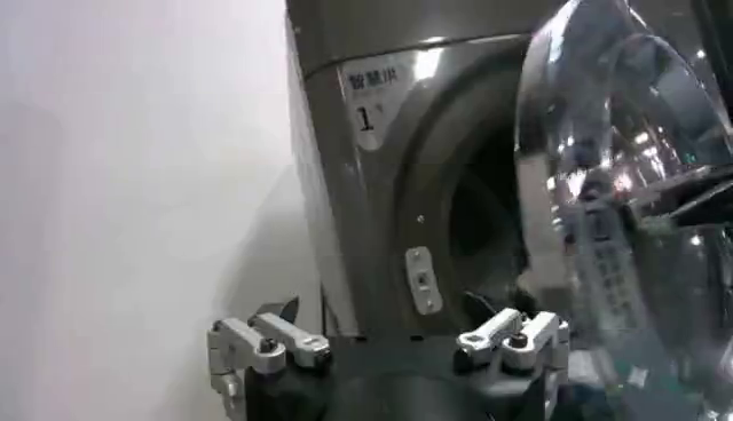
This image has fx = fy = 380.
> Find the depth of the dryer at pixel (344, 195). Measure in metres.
0.498 m
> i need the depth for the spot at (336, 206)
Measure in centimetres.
50.3 cm
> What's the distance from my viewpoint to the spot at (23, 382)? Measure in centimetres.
111.2 cm
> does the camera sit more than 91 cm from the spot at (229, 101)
Yes
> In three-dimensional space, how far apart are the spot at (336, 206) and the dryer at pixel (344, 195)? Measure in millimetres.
19 mm
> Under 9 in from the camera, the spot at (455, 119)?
No
